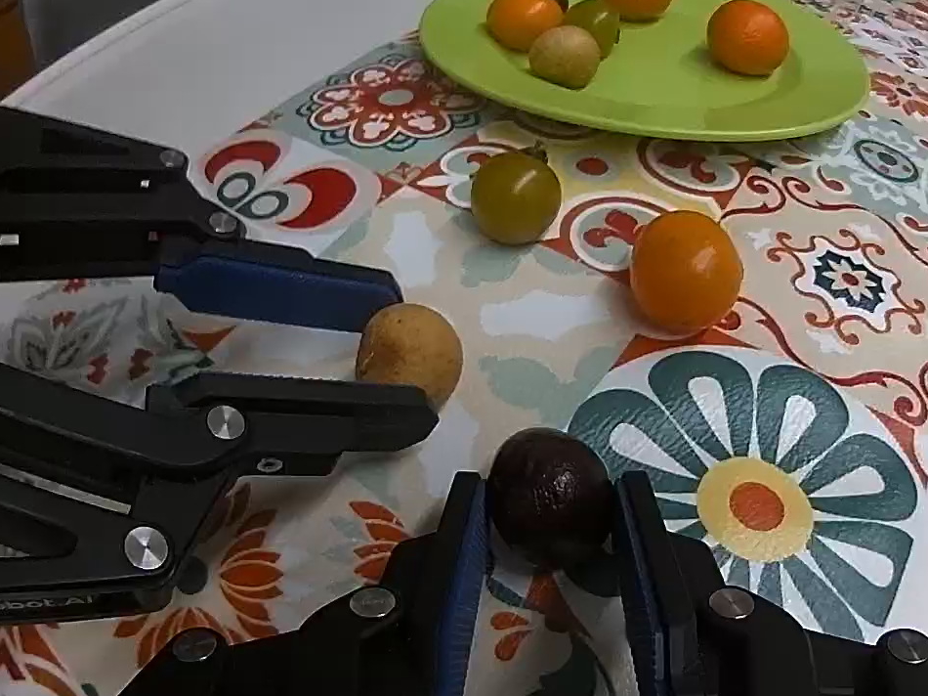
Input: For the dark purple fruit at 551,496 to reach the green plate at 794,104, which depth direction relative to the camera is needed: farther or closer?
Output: farther
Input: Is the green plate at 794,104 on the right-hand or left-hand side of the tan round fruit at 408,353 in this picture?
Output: right
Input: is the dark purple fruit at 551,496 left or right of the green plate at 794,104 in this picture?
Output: left
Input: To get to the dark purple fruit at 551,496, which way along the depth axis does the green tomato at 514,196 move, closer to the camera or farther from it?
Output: closer
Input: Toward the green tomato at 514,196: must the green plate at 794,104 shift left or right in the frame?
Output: left
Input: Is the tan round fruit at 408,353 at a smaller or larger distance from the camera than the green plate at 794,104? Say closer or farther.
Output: closer
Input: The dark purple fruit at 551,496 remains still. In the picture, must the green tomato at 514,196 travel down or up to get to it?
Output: down
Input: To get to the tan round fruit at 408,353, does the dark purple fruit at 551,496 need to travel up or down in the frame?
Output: up
